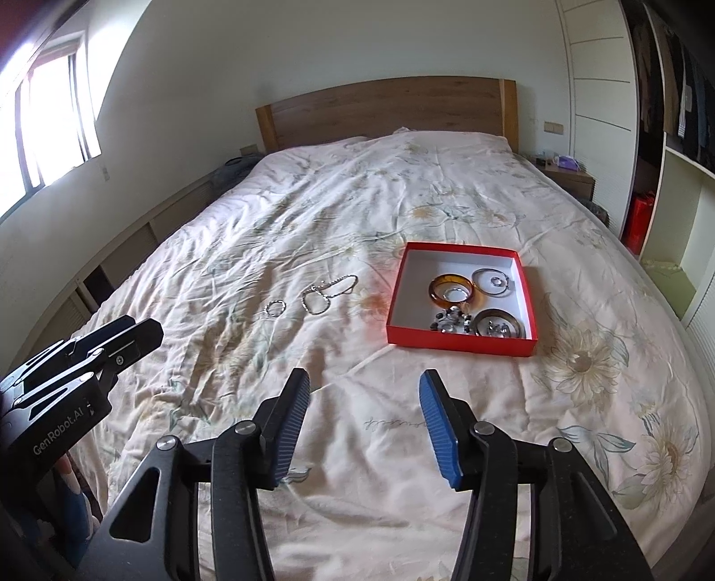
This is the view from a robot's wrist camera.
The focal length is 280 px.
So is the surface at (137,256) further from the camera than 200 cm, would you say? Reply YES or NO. NO
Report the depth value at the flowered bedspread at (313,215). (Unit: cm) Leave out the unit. 72.2
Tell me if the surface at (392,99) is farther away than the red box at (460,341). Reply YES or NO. YES
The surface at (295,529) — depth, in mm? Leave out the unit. 203
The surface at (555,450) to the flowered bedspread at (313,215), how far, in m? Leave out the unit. 0.749
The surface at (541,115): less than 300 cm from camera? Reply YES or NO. YES
